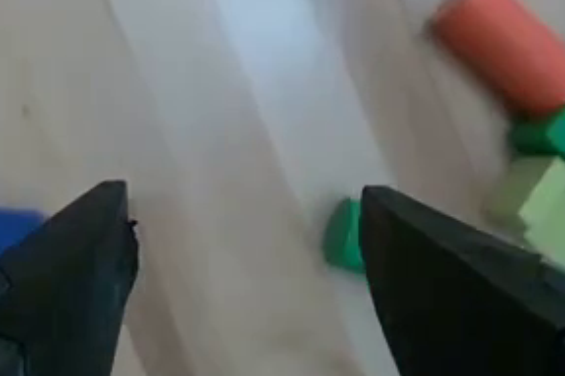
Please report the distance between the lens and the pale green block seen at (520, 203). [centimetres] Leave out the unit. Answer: 25.3
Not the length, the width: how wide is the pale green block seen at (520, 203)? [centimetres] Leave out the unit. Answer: 2.3
